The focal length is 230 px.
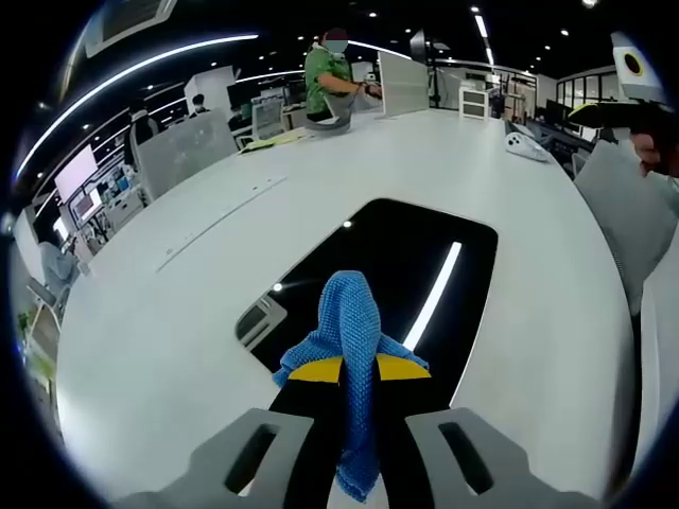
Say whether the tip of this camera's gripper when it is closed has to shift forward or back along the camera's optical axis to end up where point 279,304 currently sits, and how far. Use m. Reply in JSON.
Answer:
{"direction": "forward", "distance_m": 0.045}

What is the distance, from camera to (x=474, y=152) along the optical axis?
0.435m

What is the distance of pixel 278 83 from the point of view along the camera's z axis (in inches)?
151.42

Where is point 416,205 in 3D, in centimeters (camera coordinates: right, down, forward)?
(7.7, -6.5, 25.7)

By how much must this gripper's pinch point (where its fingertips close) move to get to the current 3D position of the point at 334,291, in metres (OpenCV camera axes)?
(-0.008, -0.031, 0.012)

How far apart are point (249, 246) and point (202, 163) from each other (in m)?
0.871

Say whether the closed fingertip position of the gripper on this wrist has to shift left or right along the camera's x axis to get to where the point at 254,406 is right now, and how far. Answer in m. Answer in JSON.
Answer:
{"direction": "left", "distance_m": 0.062}

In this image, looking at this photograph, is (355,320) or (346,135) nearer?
(355,320)

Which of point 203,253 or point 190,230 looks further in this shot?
point 190,230

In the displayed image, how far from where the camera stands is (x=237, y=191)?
0.397 m

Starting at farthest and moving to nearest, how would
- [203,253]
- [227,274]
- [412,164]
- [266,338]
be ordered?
[412,164], [203,253], [227,274], [266,338]

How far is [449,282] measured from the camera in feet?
0.545

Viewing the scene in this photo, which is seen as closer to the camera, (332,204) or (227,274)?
(227,274)

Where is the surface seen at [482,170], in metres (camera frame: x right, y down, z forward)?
(0.244, -0.168, 0.347)

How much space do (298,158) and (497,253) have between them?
483 mm

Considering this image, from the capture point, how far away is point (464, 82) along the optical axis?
3.923 metres

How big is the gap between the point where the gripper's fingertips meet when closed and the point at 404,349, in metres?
0.034

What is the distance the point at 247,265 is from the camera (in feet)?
0.715

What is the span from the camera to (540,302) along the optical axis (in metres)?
0.139

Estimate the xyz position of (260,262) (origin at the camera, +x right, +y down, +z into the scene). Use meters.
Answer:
(-0.096, 0.003, 0.219)

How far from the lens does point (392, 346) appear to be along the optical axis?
124 mm

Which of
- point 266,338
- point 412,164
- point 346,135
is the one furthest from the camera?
point 346,135

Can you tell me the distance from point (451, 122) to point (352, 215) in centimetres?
89.9

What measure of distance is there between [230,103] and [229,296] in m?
4.048

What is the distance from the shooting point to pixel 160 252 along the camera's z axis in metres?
0.275

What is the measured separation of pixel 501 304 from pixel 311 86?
5.307ft

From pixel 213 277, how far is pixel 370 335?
0.192 m
